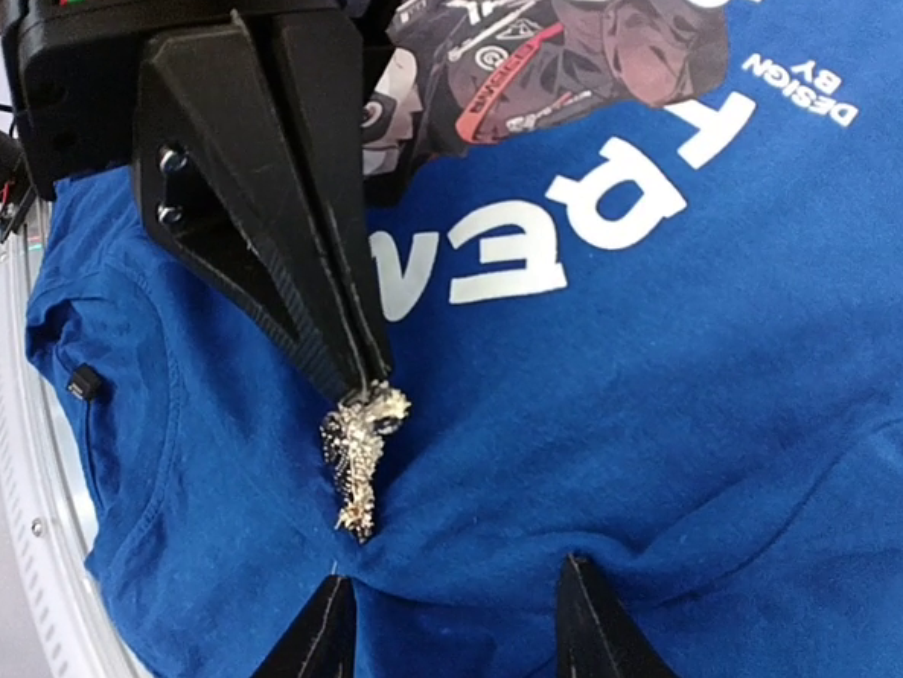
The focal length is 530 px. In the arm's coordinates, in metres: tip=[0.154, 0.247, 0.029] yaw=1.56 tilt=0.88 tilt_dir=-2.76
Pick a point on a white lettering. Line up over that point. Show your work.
White lettering: at (628, 165)
Spot straight below the gripper: (472, 589)
Gap right in the image: about 0.045 m
Gap up in the image: about 0.101 m
Image right, in the arm's axes = (cos(yaw), sin(yaw)) = (cos(1.56), sin(1.56)) = (0.011, 1.000)
Image up, in the arm's axes = (-sin(yaw), cos(yaw)) = (-1.000, 0.011)
Move = gap right * image right + gap up * image up = 0.045 * (0.011, 1.000) + 0.101 * (-1.000, 0.011) = (-0.101, 0.046) m
Target = tip + move = (0.154, 0.247) + (-0.101, 0.046) = (0.053, 0.293) m
Distance to move = sqrt((-0.101)^2 + 0.046^2) = 0.111 m
Lined up to begin with (within 0.02 m)? 0.111 >= 0.02, so no
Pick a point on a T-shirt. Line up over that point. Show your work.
T-shirt: at (655, 253)
Spot straight below the gripper: (472, 589)
Gap right in the image: about 0.047 m
Gap up in the image: about 0.075 m
Image right, in the arm's axes = (cos(yaw), sin(yaw)) = (cos(1.56), sin(1.56)) = (0.011, 1.000)
Image up, in the arm's axes = (-sin(yaw), cos(yaw)) = (-1.000, 0.011)
Move = gap right * image right + gap up * image up = 0.047 * (0.011, 1.000) + 0.075 * (-1.000, 0.011) = (-0.074, 0.048) m
Target = tip + move = (0.154, 0.247) + (-0.074, 0.048) = (0.080, 0.295) m
Distance to move = sqrt((-0.074)^2 + 0.048^2) = 0.088 m
Lined up to begin with (within 0.02 m)? 0.088 >= 0.02, so no
